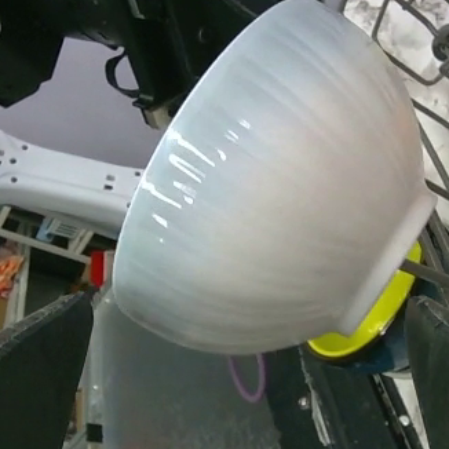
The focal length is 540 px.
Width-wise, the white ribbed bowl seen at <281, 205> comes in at 0.073 metres.
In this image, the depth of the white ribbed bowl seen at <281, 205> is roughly 0.131 metres.
